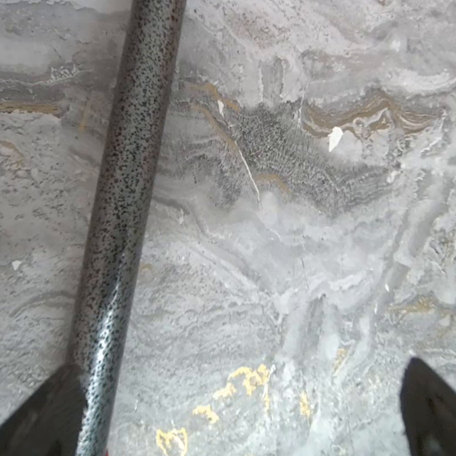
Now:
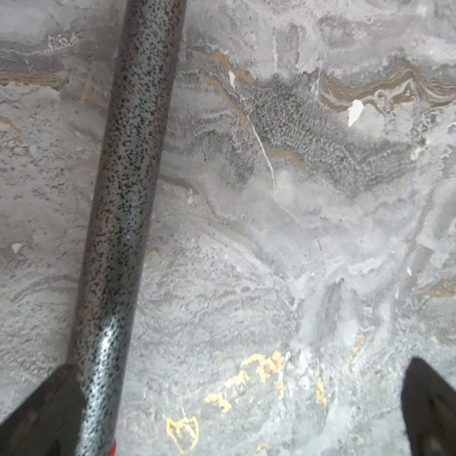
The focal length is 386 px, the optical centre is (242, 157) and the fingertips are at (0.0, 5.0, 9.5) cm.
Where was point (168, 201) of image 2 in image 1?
[161, 221]
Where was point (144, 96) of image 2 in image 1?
[140, 124]
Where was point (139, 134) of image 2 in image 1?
[135, 159]
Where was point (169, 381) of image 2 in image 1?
[159, 393]
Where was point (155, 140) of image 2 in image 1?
[149, 165]
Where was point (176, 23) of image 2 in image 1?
[169, 58]
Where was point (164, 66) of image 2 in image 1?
[159, 97]
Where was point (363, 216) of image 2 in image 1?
[343, 235]
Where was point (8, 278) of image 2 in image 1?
[8, 294]
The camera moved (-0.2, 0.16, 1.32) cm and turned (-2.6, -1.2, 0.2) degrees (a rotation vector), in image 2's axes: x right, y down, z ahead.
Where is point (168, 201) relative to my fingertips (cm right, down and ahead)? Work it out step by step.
Same point in image 1: (161, 221)
Lens distortion: small
Corrected for the turn = (161, 221) rotated by (2.6, 1.2, -0.2) degrees = (170, 203)
Parallax in x = 170 - 168 = 2 px, too small to triangulate
Depth by eye ≈ 16.6 cm
Right of the camera = (x - centre x) * depth / focal length = (168 - 242) * 16.6 / 386 = -3.2 cm
Down from the camera = (y - centre y) * depth / focal length = (201 - 157) * 16.6 / 386 = 1.9 cm
Offset = (right, down, depth) - fingertips = (-3.2, 1.9, 16.6) - (0.0, 5.0, 9.5) = (-3.2, -3.1, 7.1) cm
Between the fingers? no
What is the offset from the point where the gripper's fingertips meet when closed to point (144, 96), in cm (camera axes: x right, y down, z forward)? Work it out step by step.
Same point in image 1: (140, 124)
Lens distortion: small, but non-square pixels can throw off triangulation
Depth by eye ≈ 13.6 cm
Right of the camera ≈ -3.4 cm
Down from the camera ≈ -2.0 cm
Offset = (right, down, depth) - fingertips = (-3.4, -2.0, 13.6) - (0.0, 5.0, 9.5) = (-3.4, -7.0, 4.1) cm
Between the fingers? no
